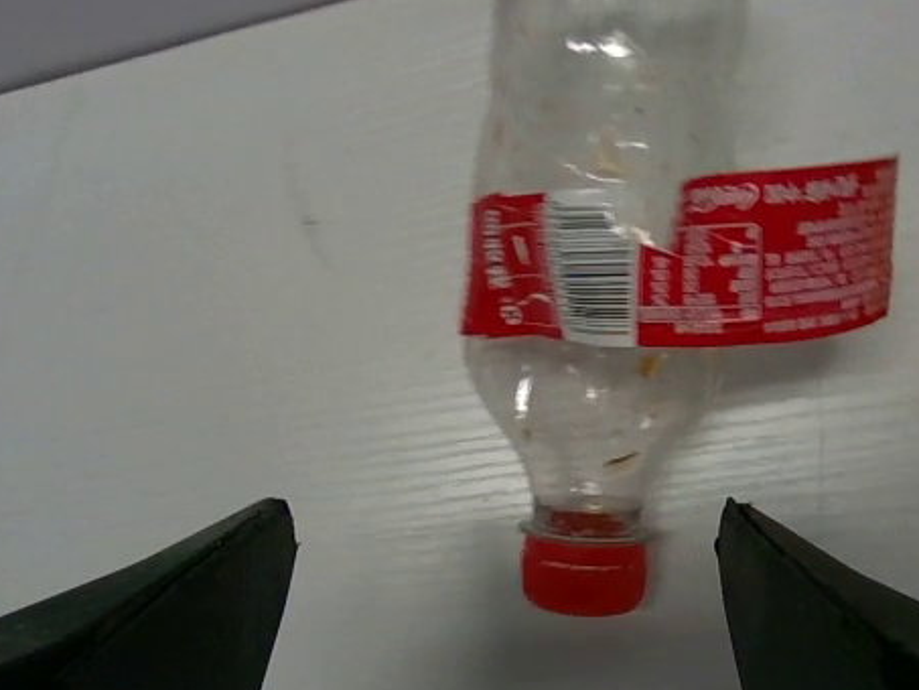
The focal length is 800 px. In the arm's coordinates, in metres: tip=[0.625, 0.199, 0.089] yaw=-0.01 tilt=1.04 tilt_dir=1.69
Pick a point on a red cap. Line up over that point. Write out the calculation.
Red cap: at (593, 579)
Going straight down, the gripper lands at: (544, 527)
Error right in the image: about 0.011 m
Error up in the image: about -0.012 m
Image right, in the arm's axes = (cos(yaw), sin(yaw)) = (cos(-0.01), sin(-0.01)) = (1.000, -0.010)
Image up, in the arm's axes = (-sin(yaw), cos(yaw)) = (0.010, 1.000)
Move = error right * image right + error up * image up = 0.011 * (1.000, -0.010) + (-0.012) * (0.010, 1.000) = (0.011, -0.012) m
Goal = tip + move = (0.625, 0.199) + (0.011, -0.012) = (0.636, 0.187) m
Length of the move = sqrt(0.011^2 + (-0.012)^2) = 0.016 m
Already lined up (within 0.02 m)? 0.016 < 0.02, so yes
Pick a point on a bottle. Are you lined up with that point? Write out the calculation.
Bottle: at (615, 27)
Going straight down, the gripper lands at: (544, 527)
Error right in the image: about 0.021 m
Error up in the image: about 0.098 m
Image right, in the arm's axes = (cos(yaw), sin(yaw)) = (cos(-0.01), sin(-0.01)) = (1.000, -0.010)
Image up, in the arm's axes = (-sin(yaw), cos(yaw)) = (0.010, 1.000)
Move = error right * image right + error up * image up = 0.021 * (1.000, -0.010) + 0.098 * (0.010, 1.000) = (0.022, 0.098) m
Goal = tip + move = (0.625, 0.199) + (0.022, 0.098) = (0.647, 0.297) m
Length of the move = sqrt(0.022^2 + 0.098^2) = 0.100 m
Lined up (within 0.02 m)? 0.100 >= 0.02, so no
